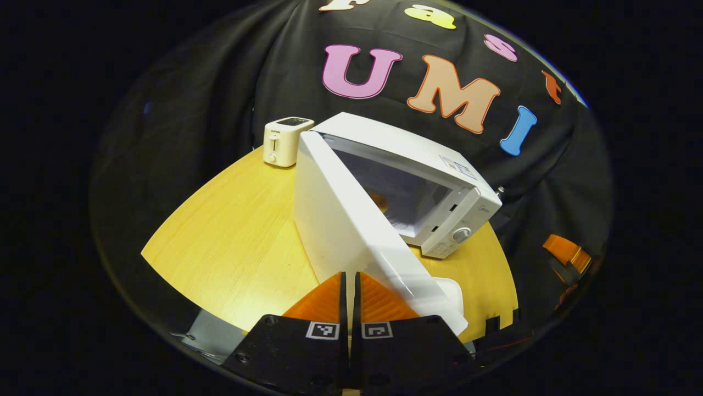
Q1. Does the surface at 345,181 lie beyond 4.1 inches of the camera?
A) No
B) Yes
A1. B

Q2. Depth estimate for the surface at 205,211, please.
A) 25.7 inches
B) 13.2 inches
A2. B

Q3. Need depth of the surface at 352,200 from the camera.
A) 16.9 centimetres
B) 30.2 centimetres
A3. A

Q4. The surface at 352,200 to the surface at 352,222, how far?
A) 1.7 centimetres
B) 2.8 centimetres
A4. B

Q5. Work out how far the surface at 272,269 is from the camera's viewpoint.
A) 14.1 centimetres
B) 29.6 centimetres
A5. B

